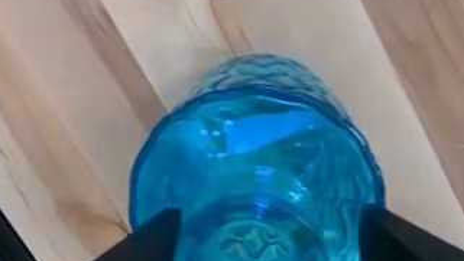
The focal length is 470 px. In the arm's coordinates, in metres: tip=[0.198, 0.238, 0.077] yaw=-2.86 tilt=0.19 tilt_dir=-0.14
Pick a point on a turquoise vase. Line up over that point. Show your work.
Turquoise vase: at (256, 193)
Where the gripper would land: (274, 228)
Offset right in the picture ≈ -0.004 m
Offset up in the picture ≈ 0.009 m
Picture right, in the arm's axes = (cos(yaw), sin(yaw)) = (cos(-2.86), sin(-2.86)) = (-0.961, -0.278)
Picture up, in the arm's axes = (-sin(yaw), cos(yaw)) = (0.278, -0.961)
Move = offset right × picture right + offset up × picture up = -0.004 × (-0.961, -0.278) + 0.009 × (0.278, -0.961) = (0.006, -0.008) m
Goal = tip + move = (0.198, 0.238) + (0.006, -0.008) = (0.204, 0.230) m
Length of the move = √(0.006² + (-0.008)²) = 0.010 m
Already lined up (within 0.02 m)? 0.010 < 0.02, so yes
